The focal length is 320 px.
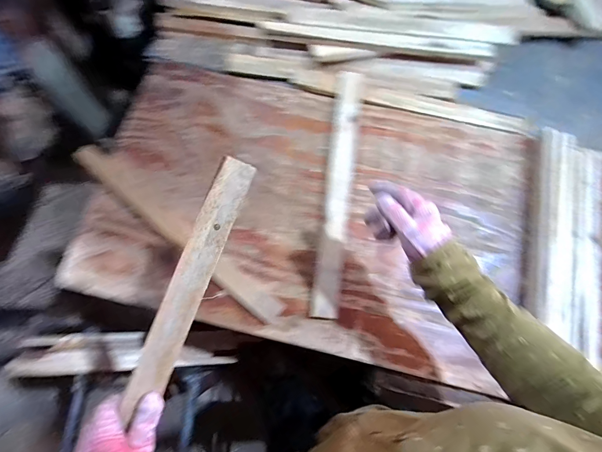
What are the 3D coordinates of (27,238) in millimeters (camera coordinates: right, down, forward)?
(-1130, 52, 1334)

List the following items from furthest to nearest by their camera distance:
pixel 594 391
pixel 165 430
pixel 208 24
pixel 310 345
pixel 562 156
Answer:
pixel 165 430, pixel 208 24, pixel 562 156, pixel 310 345, pixel 594 391

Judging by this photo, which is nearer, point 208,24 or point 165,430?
point 208,24

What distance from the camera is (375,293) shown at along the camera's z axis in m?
0.578

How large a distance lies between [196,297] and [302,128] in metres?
0.426

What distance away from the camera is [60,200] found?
1.382 m

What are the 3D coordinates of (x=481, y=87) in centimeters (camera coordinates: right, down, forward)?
(38.8, -29.8, 69.4)

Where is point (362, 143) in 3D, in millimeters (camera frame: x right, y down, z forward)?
(125, -168, 660)

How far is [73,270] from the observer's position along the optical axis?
1.924 ft

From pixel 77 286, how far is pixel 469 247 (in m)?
0.725

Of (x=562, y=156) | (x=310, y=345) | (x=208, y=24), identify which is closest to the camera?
(x=310, y=345)

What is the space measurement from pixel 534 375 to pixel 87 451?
47.0 cm

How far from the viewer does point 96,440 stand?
328 mm

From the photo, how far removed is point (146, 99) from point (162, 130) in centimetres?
8.8

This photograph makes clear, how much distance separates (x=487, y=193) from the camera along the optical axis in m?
0.620

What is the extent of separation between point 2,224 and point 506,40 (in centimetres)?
178.0

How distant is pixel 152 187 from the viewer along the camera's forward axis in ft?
2.048

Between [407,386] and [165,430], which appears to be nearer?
[407,386]

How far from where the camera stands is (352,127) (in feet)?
2.154

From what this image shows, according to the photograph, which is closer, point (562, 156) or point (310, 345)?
point (310, 345)

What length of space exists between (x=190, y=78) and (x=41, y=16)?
0.394m

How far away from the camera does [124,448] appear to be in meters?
0.334

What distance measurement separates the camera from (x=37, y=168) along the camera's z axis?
1.288 meters
